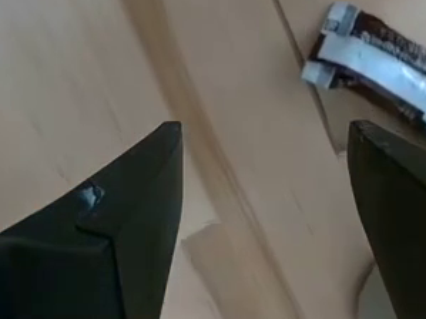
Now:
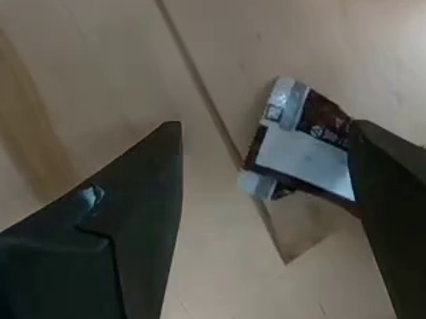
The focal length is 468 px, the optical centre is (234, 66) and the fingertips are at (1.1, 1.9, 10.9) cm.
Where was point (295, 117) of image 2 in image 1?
[349, 27]
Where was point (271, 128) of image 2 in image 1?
[329, 36]
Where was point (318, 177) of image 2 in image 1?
[367, 69]
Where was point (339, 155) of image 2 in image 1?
[383, 56]
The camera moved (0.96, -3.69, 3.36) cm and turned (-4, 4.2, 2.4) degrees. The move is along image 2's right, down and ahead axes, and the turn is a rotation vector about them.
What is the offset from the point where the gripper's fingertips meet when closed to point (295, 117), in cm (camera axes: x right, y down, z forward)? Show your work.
In image 1: (349, 27)
Lens distortion: small
Without the rotation = (349, 27) rotated by (4, -4.2, -2.4) degrees = (312, -9)
Disparity in y = -9 − 117 = -126 px
Pixels from centre = -9 − 66 = -75 px
Depth = (focal length × move down − pixels from centre × move ahead) ÷ disparity = (468 × (-3.69) − (-75) × 3.36) ÷ (-126) = (-1726.92 − (-252)) ÷ (-126) = -1474.92 ÷ (-126) = 11.7 cm
Right of the camera = (x − centre x) × depth ÷ focal length = (295 − 234) × 11.7 ÷ 468 = 1.5 cm
Down from the camera = (y − centre y) × depth ÷ focal length = (117 − 66) × 11.7 ÷ 468 = 1.3 cm
Offset = (right, down, depth) − fingertips = (1.5, 1.3, 11.7) − (1.1, 1.9, 10.9) = (0.4, -0.6, 0.8) cm
Between the fingers? maybe
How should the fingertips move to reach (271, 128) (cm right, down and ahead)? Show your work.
In image 1: (329, 36)
Lens distortion: small
Without the rotation = (329, 36) rotated by (4, -4.2, -2.4) degrees = (292, 0)
Disparity in y = 0 − 128 = -128 px
Pixels from centre = 0 − 66 = -66 px
Depth = (focal length × move down − pixels from centre × move ahead) ÷ disparity = (468 × (-3.69) − (-66) × 3.36) ÷ (-128) = (-1726.92 − (-221.76)) ÷ (-128) = -1505.16 ÷ (-128) = 11.8 cm
Right of the camera = (x − centre x) × depth ÷ focal length = (271 − 234) × 11.8 ÷ 468 = 0.9 cm
Down from the camera = (y − centre y) × depth ÷ focal length = (128 − 66) × 11.8 ÷ 468 = 1.6 cm
Offset = (right, down, depth) − fingertips = (0.9, 1.6, 11.8) − (1.1, 1.9, 10.9) = (-0.2, -0.3, 0.9) cm
Between the fingers? maybe
